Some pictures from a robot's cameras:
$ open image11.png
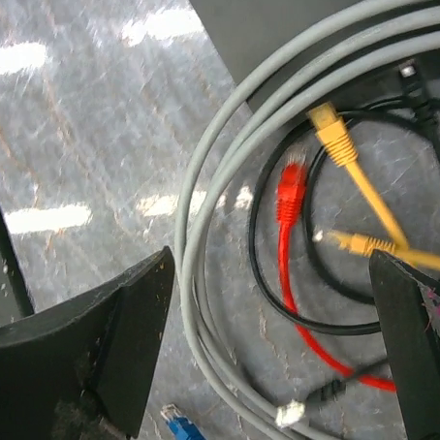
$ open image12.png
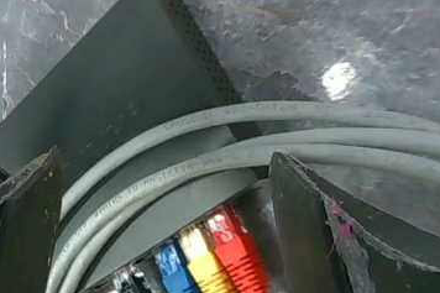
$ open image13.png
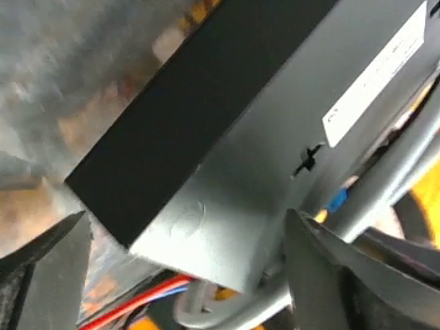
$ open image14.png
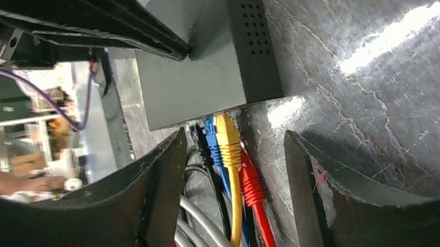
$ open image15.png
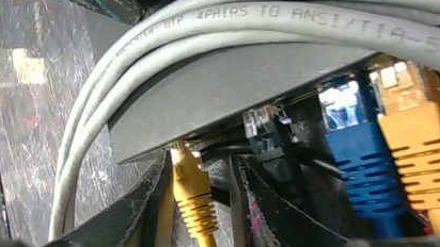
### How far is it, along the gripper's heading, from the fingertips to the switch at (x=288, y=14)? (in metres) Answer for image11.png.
around 0.097m

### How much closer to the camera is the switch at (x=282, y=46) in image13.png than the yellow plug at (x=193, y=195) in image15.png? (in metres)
0.037m

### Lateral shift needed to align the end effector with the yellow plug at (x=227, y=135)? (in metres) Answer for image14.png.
left: 0.005m

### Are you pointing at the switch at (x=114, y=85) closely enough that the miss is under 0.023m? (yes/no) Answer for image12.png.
no

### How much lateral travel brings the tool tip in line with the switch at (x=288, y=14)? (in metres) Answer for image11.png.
right: 0.008m

